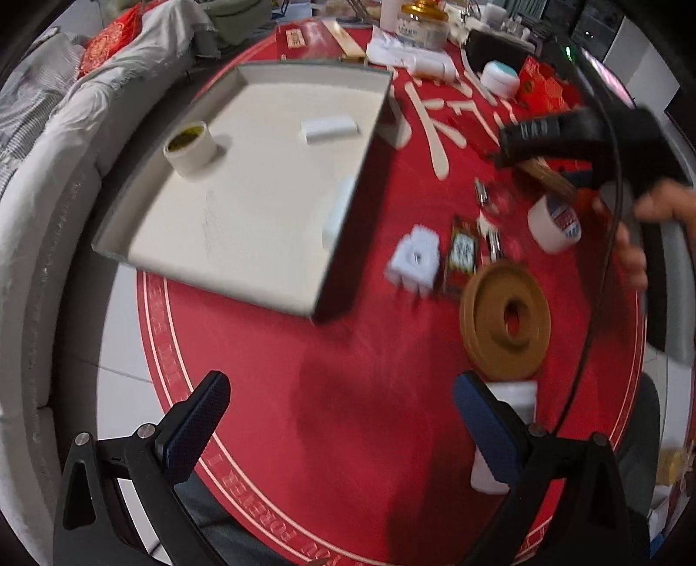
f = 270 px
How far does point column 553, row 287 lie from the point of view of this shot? 18.0 cm
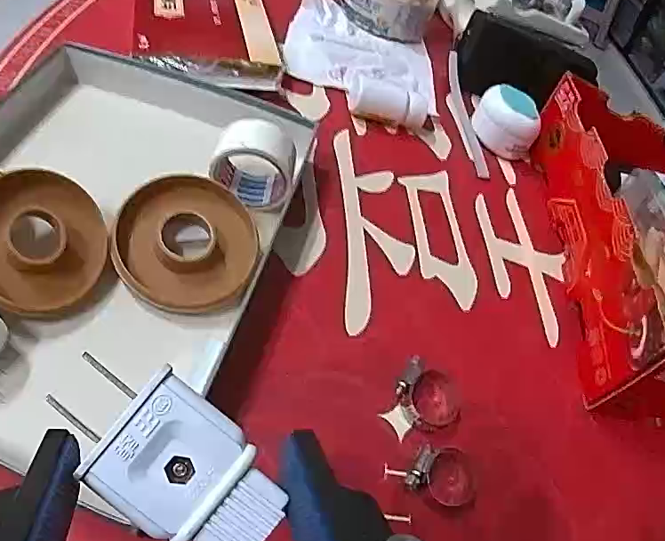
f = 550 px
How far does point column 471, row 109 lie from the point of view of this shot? 52.3 cm
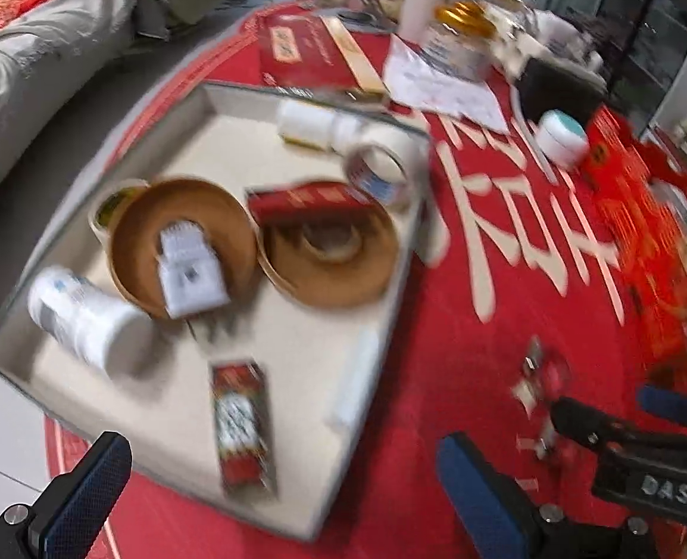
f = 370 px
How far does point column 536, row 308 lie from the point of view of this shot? 24.2 cm
